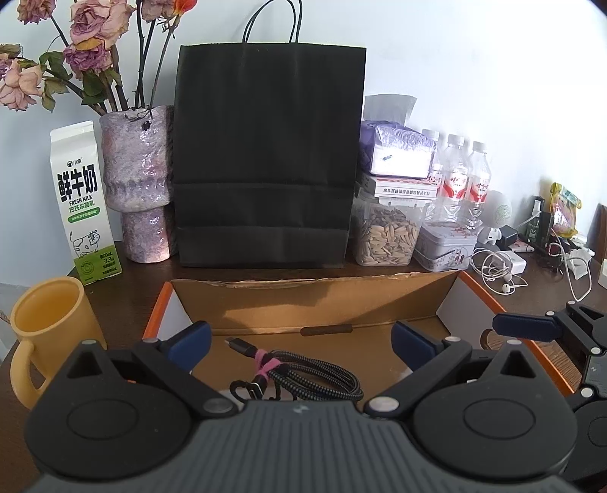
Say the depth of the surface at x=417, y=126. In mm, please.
452 mm
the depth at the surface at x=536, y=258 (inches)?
20.2 in
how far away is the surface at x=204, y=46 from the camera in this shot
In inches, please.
11.2 in
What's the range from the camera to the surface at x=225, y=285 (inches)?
10.3 in
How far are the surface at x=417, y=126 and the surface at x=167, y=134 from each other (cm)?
42.0 cm
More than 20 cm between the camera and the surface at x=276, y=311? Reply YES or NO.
YES
